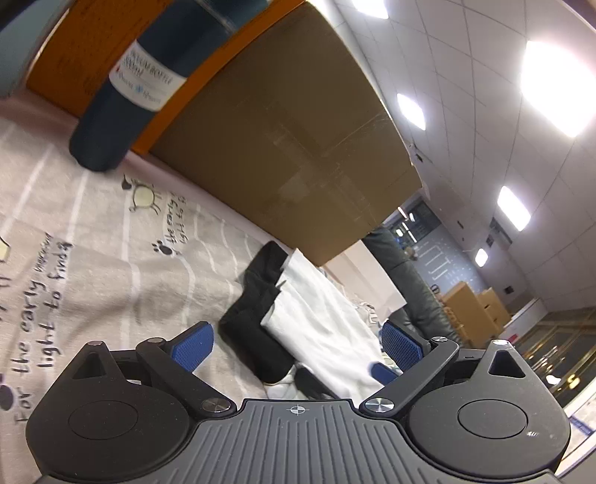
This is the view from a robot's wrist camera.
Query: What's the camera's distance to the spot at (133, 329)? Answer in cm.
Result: Approximately 11.5 centimetres
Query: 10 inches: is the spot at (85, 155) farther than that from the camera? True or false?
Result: False
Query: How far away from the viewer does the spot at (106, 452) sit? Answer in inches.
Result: Approximately 1.4 inches
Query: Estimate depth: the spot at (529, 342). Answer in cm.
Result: Approximately 298.7 centimetres
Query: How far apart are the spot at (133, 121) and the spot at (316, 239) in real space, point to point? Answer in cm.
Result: Approximately 36.1 centimetres
